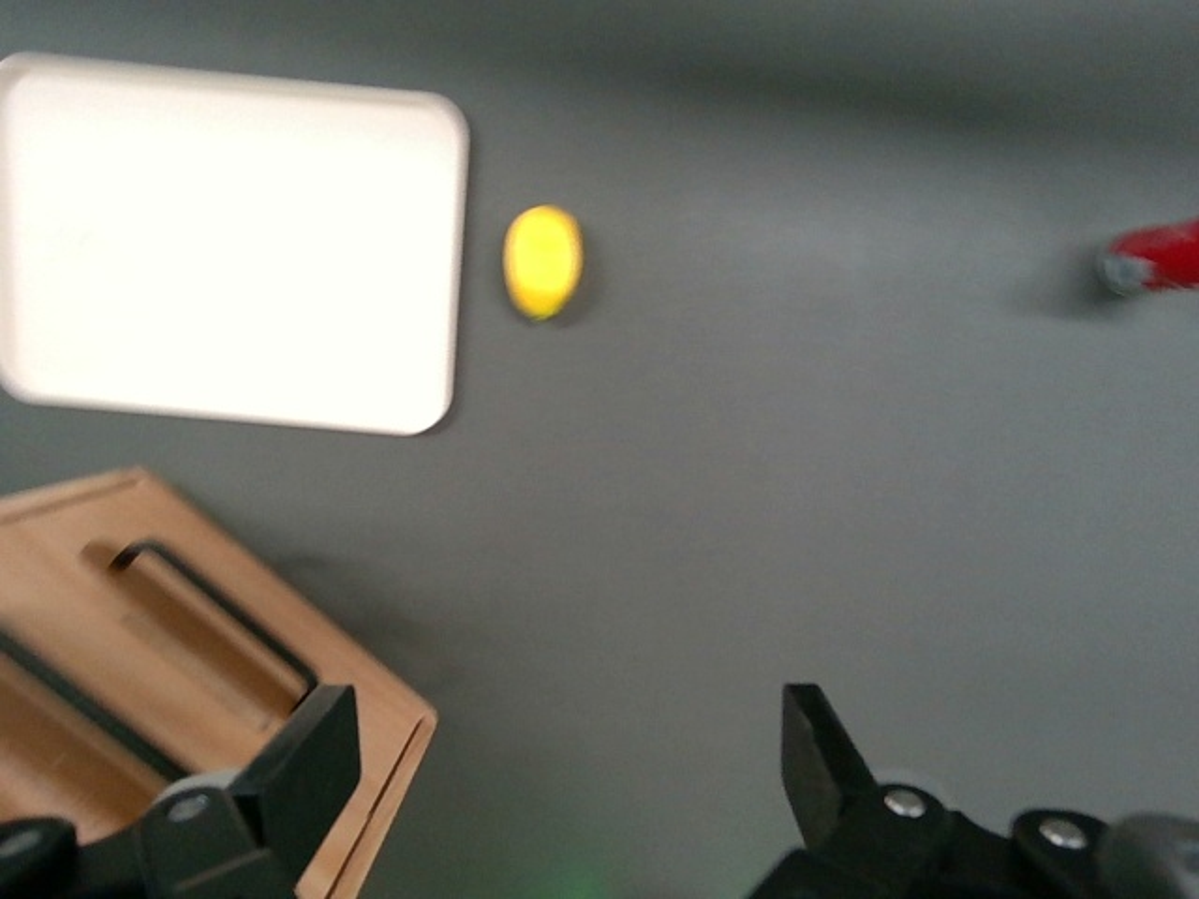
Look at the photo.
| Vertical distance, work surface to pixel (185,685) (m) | 0.18 |
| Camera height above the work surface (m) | 0.61 |
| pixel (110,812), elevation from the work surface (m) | 0.29 |
